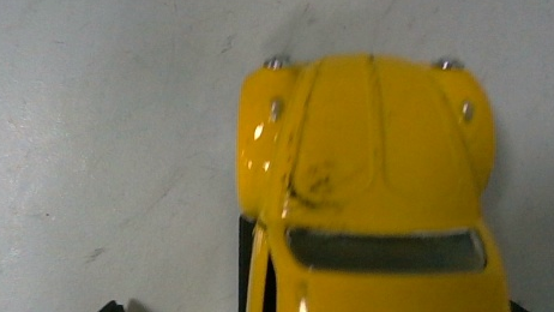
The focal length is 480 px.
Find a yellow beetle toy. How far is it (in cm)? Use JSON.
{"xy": [377, 270], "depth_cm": 7.0}
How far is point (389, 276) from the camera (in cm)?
6.9
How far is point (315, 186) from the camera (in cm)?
7.4
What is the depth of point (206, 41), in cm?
10.0
